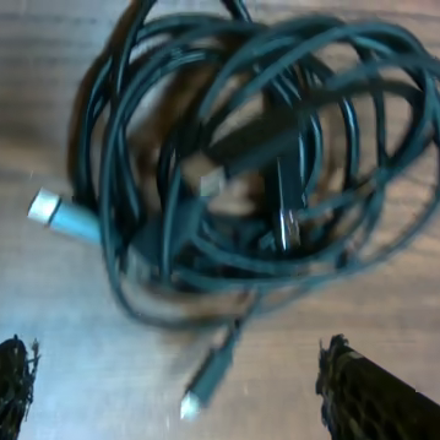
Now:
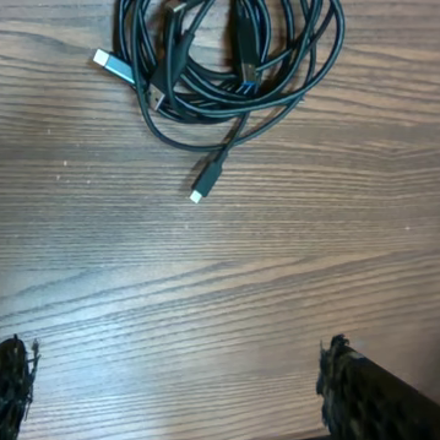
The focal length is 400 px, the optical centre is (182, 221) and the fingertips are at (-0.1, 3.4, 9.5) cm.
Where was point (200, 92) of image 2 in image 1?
[209, 254]
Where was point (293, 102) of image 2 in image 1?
[345, 264]
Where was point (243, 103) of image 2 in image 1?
[270, 271]
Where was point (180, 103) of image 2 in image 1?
[178, 279]
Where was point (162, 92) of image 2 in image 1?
[151, 264]
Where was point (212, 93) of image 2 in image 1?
[226, 254]
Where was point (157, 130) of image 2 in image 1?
[136, 310]
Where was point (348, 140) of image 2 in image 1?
[401, 298]
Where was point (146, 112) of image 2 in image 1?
[119, 283]
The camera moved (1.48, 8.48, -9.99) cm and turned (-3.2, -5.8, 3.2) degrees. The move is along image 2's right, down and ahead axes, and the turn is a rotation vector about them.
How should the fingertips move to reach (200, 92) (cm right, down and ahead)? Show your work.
Match in image 1: (209, 254)
Lens distortion: small
With the camera's turn undone = (209, 254) rotated by (3.2, 5.8, -3.2) degrees = (251, 229)
Parallax in y = 229 - 92 = 137 px
Pixels from centre = 229 - 221 = 8 px
Depth = (focal length * move down - pixels from centre * move ahead) / parallax = (400 * 8.48 - 8 * (-9.99)) / 137 = (3392 - (-79.92)) / 137 = 3471.92 / 137 = 25.3 cm
Right of the camera = (x - centre x) * depth / focal length = (200 - 182) * 25.3 / 400 = 1.1 cm
Down from the camera = (y - centre y) * depth / focal length = (92 - 221) * 25.3 / 400 = -8.2 cm
From the fingertips = (right, down, depth) - fingertips = (1.1, -8.2, 25.3) - (-0.1, 3.4, 9.5) = (1.2, -11.6, 15.8) cm
Between the fingers? no
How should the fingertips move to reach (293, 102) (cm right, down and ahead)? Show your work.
Match in image 1: (345, 264)
Lens distortion: small
With the camera's turn undone = (345, 264) rotated by (3.2, 5.8, -3.2) degrees = (395, 232)
Parallax in y = 232 - 102 = 130 px
Pixels from centre = 232 - 221 = 11 px
Depth = (focal length * move down - pixels from centre * move ahead) / parallax = (400 * 8.48 - 11 * (-9.99)) / 130 = (3392 - (-109.89)) / 130 = 3501.89 / 130 = 26.9 cm
Right of the camera = (x - centre x) * depth / focal length = (293 - 182) * 26.9 / 400 = 7.5 cm
Down from the camera = (y - centre y) * depth / focal length = (102 - 221) * 26.9 / 400 = -8.0 cm
From the fingertips = (right, down, depth) - fingertips = (7.5, -8.0, 26.9) - (-0.1, 3.4, 9.5) = (7.6, -11.4, 17.4) cm
Between the fingers? no
